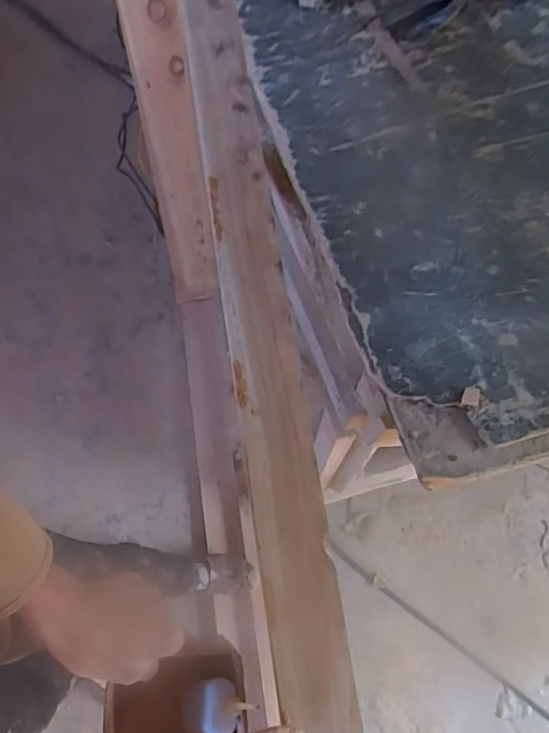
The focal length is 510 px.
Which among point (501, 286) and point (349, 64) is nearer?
point (501, 286)

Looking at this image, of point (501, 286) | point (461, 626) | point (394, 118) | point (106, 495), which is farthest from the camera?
point (106, 495)

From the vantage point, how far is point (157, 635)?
12.43 inches

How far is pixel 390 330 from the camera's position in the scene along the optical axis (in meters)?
0.674

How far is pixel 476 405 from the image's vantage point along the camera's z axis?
629mm

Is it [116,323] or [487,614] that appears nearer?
[487,614]

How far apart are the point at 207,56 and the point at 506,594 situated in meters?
1.153

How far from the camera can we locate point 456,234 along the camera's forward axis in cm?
74.2

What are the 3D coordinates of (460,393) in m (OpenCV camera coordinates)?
(0.214, 0.046, 0.635)

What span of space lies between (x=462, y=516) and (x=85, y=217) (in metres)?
1.390

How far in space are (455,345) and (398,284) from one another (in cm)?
10.4

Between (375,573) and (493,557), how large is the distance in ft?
0.924

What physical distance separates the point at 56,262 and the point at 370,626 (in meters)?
1.301

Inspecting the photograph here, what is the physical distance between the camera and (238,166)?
568mm

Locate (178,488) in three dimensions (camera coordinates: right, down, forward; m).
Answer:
(-0.248, 0.323, 1.254)

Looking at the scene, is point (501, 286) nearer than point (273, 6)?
Yes

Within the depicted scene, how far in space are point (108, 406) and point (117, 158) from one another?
69.7 cm

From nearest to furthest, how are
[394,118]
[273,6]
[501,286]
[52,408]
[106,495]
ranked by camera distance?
[501,286], [394,118], [273,6], [106,495], [52,408]

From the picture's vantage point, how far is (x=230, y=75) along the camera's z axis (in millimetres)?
625

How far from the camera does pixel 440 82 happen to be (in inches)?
34.53

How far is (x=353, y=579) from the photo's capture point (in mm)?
1133

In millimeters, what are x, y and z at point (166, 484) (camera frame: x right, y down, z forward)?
(-283, 315, 1261)

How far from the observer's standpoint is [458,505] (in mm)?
1247
